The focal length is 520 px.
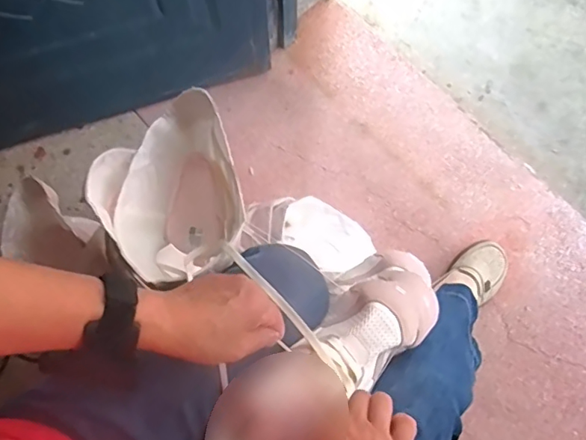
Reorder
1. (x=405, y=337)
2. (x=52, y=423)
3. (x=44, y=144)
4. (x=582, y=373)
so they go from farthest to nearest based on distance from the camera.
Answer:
(x=44, y=144) > (x=582, y=373) > (x=405, y=337) > (x=52, y=423)

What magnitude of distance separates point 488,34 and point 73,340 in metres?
1.190

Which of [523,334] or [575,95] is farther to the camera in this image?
[575,95]

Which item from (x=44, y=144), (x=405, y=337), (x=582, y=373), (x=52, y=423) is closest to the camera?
(x=52, y=423)

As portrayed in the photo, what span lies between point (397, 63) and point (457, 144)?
0.752ft

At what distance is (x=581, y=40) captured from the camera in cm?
124.4

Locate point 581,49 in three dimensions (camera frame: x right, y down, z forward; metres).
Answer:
(0.687, -0.406, 1.236)

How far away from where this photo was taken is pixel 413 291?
0.523m

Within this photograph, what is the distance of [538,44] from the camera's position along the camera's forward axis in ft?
4.031

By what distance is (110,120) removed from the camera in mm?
1026

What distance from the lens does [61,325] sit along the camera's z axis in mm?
329

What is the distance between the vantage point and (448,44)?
1190 mm

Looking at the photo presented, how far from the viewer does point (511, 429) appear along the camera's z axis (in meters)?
0.864

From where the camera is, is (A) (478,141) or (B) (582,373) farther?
(A) (478,141)

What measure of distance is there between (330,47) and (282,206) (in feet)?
1.546

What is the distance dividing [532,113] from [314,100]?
49.1 cm

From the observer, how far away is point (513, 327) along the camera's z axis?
930mm

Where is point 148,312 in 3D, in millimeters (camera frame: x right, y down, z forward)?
(-99, 63, 355)

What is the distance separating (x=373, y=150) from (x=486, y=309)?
0.367 m

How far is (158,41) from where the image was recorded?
87.5cm

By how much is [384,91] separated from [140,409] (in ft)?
2.783

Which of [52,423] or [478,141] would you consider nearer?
[52,423]

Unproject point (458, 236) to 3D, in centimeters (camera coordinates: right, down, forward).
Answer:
(31.4, 3.0, 98.2)
